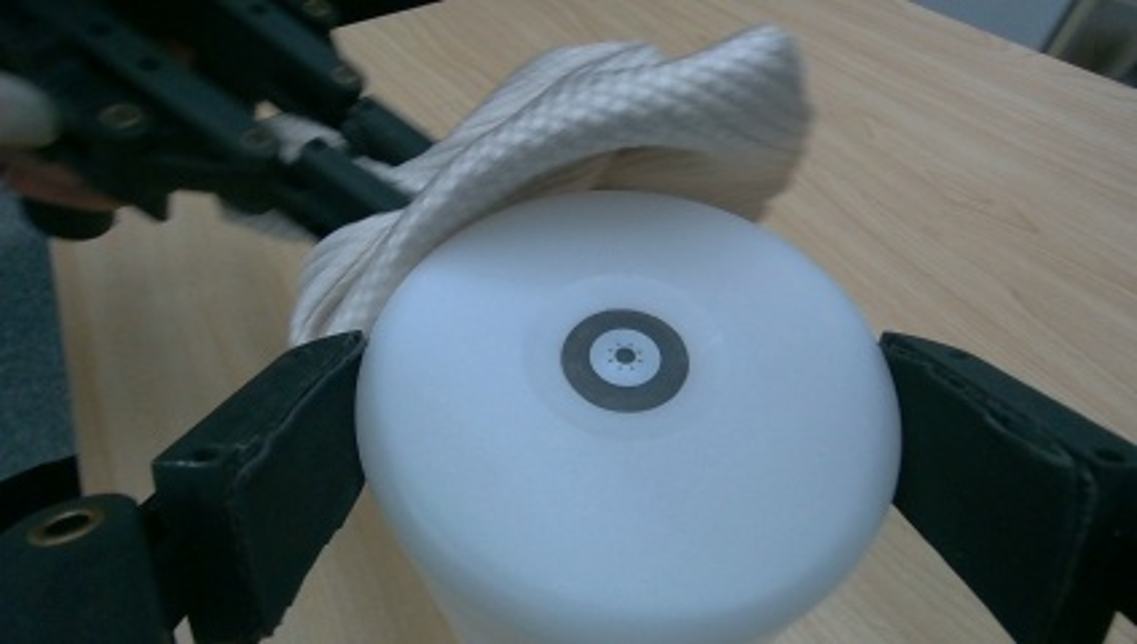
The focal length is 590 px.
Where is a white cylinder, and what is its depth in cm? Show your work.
Position in the image: (628, 417)
Endpoints: (360, 418), (896, 418)
Apparent span = 896 − 360 = 536 px
Physical span ≈ 6.9 cm
Depth = focal length × physical span ÷ apparent span = 590 × 6.9 ÷ 536 = 7.6 cm
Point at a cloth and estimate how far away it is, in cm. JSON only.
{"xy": [610, 116], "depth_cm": 9.9}
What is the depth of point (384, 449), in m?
0.072
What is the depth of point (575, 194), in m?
0.095
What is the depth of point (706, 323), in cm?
8.1
